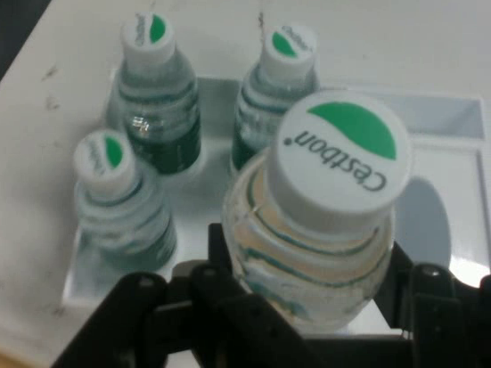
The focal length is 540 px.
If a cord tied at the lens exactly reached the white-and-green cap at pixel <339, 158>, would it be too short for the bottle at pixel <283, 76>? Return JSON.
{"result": "yes"}
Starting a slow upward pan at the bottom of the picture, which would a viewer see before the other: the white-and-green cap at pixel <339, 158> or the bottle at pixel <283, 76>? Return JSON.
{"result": "the white-and-green cap"}
